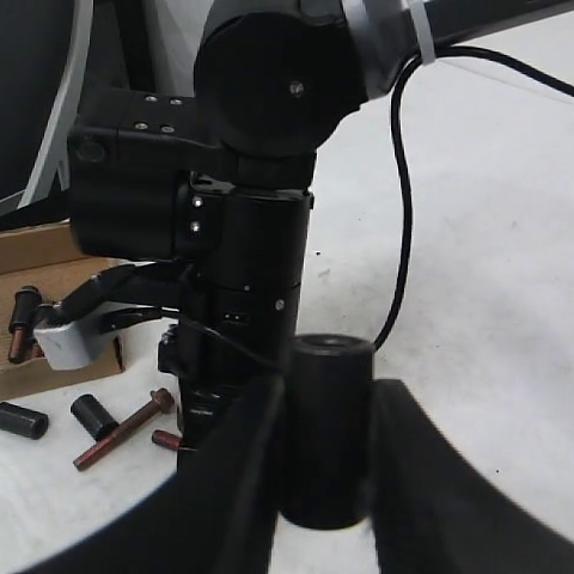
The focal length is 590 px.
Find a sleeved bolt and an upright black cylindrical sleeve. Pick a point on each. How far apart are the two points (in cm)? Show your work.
Sleeved bolt: pixel (22, 321), depth ≈ 47.2 cm
Upright black cylindrical sleeve: pixel (327, 449), depth ≈ 10.8 cm
Gap in the image plane ≈ 23.8 cm
Depth gap = 47.2 - 10.8 = 36.4 cm
Distance = √(gap in the image plane² + depth gap²) = √(23.8² + 36.4²) = 43.5 cm
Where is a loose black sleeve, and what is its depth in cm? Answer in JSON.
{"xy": [19, 420], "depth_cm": 40.2}
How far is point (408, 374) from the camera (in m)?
0.453
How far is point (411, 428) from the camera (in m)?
0.093
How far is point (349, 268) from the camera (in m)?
0.548
